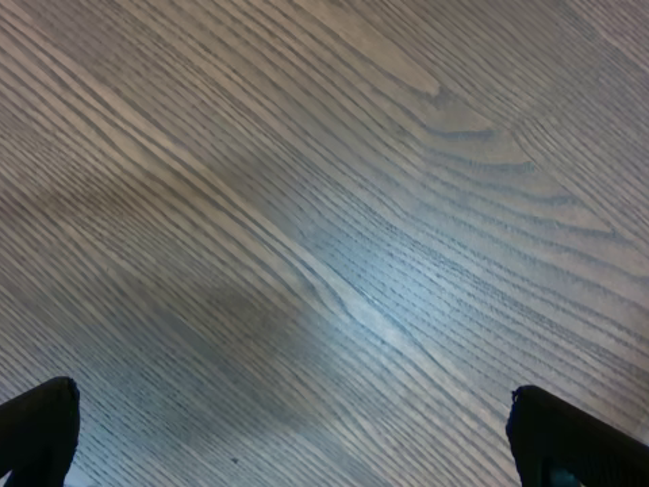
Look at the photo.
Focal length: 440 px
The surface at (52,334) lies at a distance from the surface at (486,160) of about 25.3 centimetres.
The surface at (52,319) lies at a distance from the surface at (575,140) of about 30.7 centimetres.
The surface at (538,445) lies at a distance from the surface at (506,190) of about 19.3 centimetres.
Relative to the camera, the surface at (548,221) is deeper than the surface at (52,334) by 4.4 centimetres.
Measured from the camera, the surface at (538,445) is 8.7 centimetres away.
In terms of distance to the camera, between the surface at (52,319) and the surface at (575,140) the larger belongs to the surface at (575,140).
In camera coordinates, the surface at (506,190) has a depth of 25.7 centimetres.
